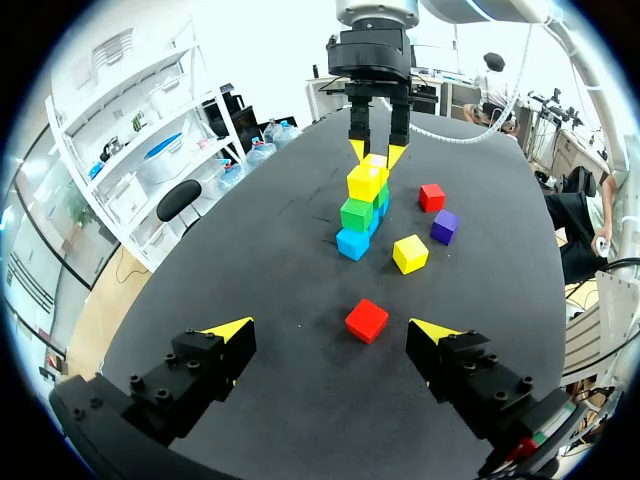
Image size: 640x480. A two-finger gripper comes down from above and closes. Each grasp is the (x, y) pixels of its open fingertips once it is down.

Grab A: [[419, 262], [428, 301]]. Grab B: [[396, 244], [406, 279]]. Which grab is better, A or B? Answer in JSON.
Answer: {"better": "B", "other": "finger_hits_object"}

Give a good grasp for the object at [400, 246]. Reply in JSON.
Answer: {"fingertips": [[381, 256], [434, 256]]}

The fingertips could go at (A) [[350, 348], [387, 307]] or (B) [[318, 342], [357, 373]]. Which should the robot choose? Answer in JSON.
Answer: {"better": "A", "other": "misses"}

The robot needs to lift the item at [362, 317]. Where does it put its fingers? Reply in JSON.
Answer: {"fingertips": [[346, 311], [388, 338]]}

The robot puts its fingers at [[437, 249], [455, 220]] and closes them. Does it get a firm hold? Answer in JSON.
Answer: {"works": true}

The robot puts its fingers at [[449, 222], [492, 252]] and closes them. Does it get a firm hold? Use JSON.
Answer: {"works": false, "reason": "finger_hits_object"}

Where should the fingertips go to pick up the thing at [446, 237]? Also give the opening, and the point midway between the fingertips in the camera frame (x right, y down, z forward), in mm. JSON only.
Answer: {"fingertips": [[427, 223], [459, 240]], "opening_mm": 53, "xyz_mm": [158, -18, 262]}

